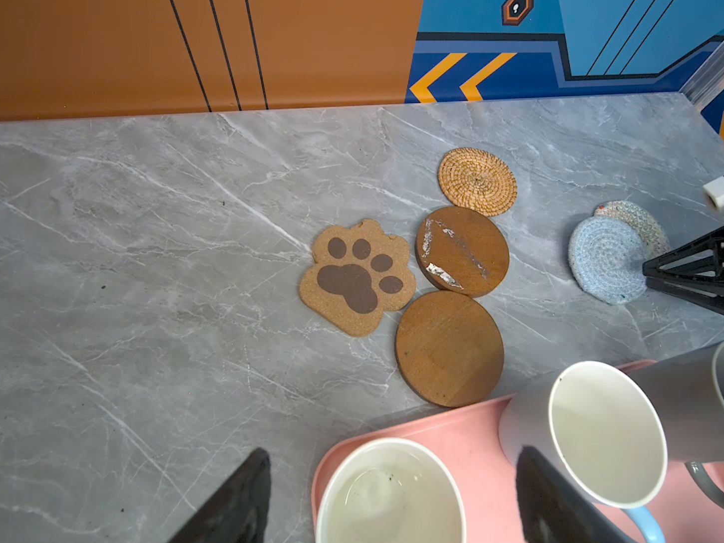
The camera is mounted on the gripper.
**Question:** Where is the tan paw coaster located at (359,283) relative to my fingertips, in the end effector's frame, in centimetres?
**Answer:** 3.3cm left; 7.4cm down; 24.7cm forward

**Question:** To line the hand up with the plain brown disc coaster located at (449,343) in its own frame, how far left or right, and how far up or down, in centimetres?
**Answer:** 5.7cm right; 11.7cm down

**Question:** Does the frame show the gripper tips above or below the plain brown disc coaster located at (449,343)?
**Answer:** below

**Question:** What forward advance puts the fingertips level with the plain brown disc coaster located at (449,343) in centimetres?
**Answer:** about 20.8cm

